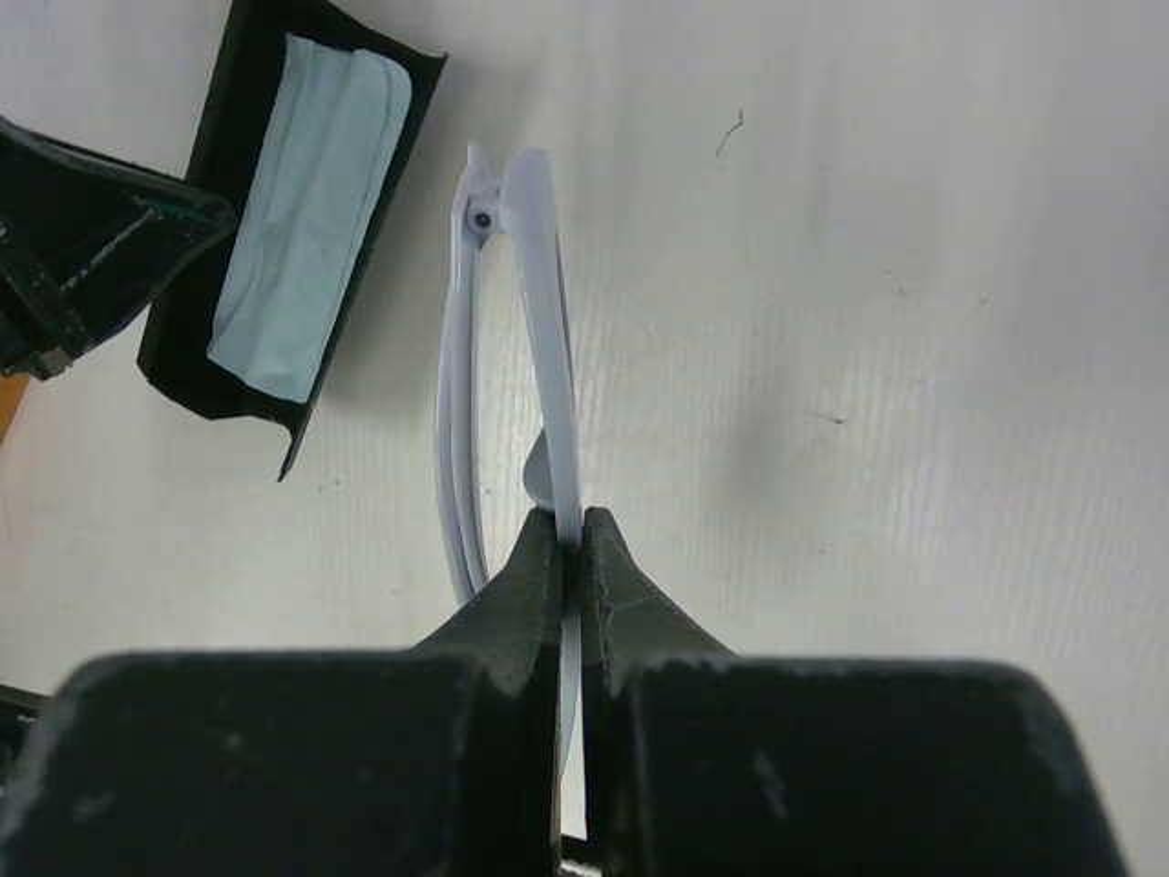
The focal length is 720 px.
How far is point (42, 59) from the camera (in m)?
0.331
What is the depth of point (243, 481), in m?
0.343
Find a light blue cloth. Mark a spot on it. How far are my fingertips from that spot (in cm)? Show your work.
Where the fingertips would meet: at (575, 521), depth ≈ 14.9 cm
Light blue cloth: at (338, 114), depth ≈ 27.6 cm
Forward = object depth − fingertip depth = 27.6 − 14.9 = 12.7 cm
Right of the fingertips ≈ -9.4 cm
Down from the fingertips ≈ -14.4 cm
Distance = √(forward² + right² + down²) = √(12.7² + (-9.4)² + (-14.4)²) = 21.4 cm
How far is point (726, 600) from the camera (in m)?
0.288
